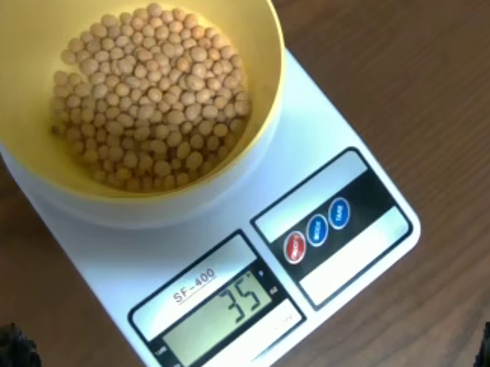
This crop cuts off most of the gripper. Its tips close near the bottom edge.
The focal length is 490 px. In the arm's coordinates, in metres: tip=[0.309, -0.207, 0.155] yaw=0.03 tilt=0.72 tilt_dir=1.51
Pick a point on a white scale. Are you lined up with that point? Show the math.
White scale: pixel (218, 286)
Where the gripper would land if lowered straight down: (234, 336)
Error right in the picture ≈ -0.008 m
Error up in the picture ≈ 0.023 m
Picture right, in the arm's axes = (cos(yaw), sin(yaw)) = (cos(0.03), sin(0.03)) = (1.000, 0.030)
Picture up, in the arm's axes = (-sin(yaw), cos(yaw)) = (-0.030, 1.000)
Move = error right · picture right + error up · picture up = -0.008 · (1.000, 0.030) + 0.023 · (-0.030, 1.000) = (-0.009, 0.023) m
Target = tip + move = (0.309, -0.207) + (-0.009, 0.023) = (0.300, -0.184) m
Distance to move = √((-0.009)² + 0.023²) = 0.025 m
Lined up (within 0.02 m)? 0.025 ≥ 0.02, so no
